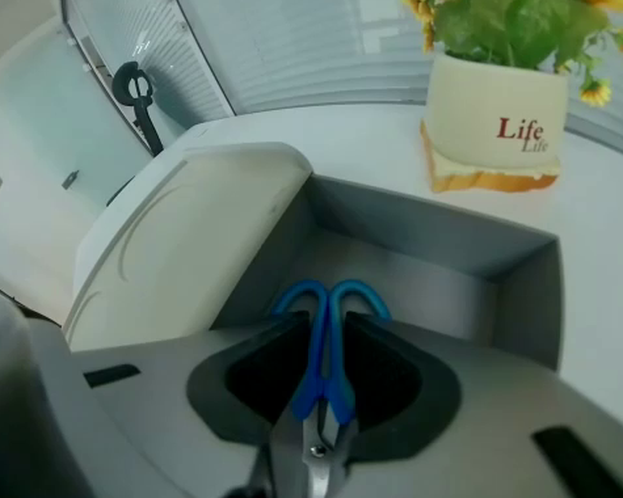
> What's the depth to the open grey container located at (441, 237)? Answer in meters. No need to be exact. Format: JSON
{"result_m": 0.09}
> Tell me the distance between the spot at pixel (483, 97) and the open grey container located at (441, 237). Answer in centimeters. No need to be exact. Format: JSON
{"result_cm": 10}
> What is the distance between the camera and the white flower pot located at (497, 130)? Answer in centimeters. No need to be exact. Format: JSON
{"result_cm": 9}
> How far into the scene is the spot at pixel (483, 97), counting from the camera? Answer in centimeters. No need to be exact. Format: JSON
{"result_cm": 8}
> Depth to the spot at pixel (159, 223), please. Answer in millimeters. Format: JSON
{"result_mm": 116}
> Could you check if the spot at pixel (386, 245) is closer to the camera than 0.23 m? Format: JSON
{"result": true}
